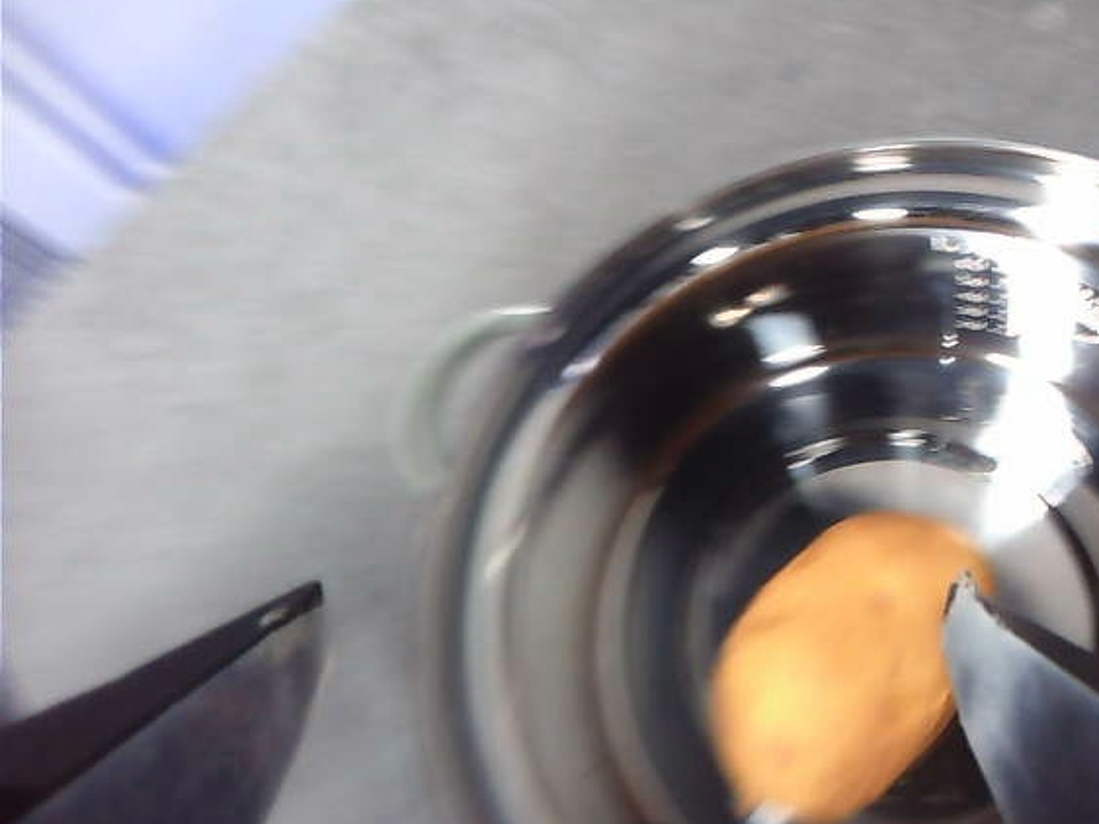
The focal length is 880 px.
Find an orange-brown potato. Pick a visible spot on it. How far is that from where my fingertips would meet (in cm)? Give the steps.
Where the fingertips would meet: at (639, 606), depth ≈ 13.4 cm
Orange-brown potato: at (830, 684), depth ≈ 22.8 cm
Forward = object depth - fingertip depth = 22.8 - 13.4 = 9.4 cm
Right of the fingertips ≈ 4.9 cm
Down from the fingertips ≈ 3.8 cm
Distance = √(forward² + right² + down²) = √(9.4² + 4.9² + 3.8²) = 11.3 cm
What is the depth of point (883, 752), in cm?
22.5
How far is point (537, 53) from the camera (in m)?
0.516
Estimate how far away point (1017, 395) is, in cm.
26.7
